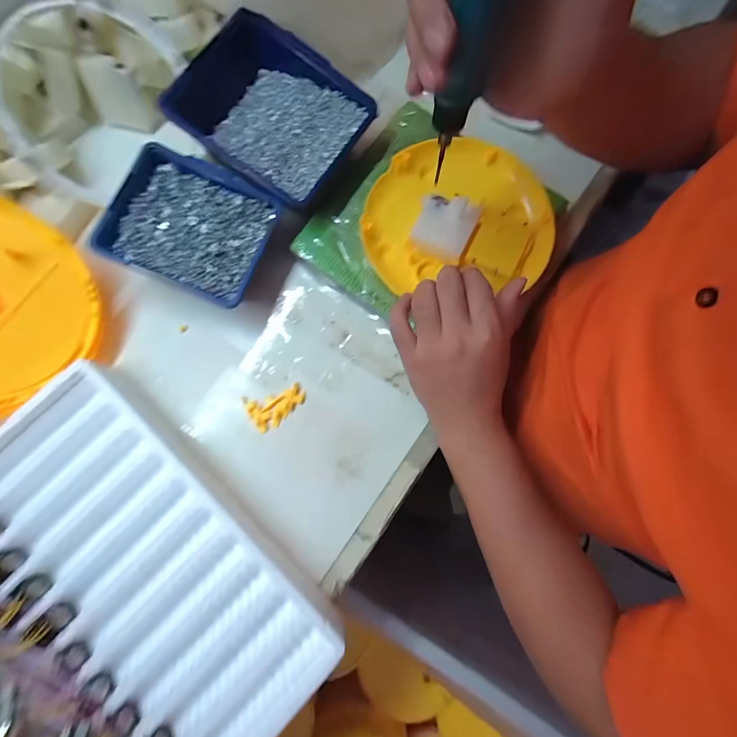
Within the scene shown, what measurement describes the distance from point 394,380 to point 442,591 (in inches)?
13.20

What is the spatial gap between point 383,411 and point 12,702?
367 millimetres

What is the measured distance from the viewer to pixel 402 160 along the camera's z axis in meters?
0.36

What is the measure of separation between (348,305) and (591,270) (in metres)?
0.24

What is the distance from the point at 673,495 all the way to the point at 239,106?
505mm

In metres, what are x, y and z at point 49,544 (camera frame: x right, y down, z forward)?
(-0.284, 0.157, 0.313)

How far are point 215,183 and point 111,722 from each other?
18.51 inches

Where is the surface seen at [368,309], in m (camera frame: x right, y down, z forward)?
(0.000, -0.061, 0.365)

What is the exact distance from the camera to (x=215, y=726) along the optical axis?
0.29 meters

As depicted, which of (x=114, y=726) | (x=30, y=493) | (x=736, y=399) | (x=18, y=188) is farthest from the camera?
(x=18, y=188)

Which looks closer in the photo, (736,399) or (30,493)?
(736,399)

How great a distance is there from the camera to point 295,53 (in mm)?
358

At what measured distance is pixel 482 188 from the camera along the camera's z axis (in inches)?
14.49

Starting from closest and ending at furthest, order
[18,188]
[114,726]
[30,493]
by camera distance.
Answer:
1. [114,726]
2. [30,493]
3. [18,188]

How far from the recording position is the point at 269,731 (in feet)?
0.90

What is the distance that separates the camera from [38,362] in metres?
0.33

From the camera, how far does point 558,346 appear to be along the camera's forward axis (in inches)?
12.91

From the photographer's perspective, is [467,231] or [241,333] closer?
[467,231]

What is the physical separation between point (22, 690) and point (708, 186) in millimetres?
616

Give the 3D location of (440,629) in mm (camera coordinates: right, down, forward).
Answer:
(95, 343, 463)

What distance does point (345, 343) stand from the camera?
365mm

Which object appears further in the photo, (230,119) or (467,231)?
(230,119)

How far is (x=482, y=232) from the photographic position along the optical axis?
0.35 meters
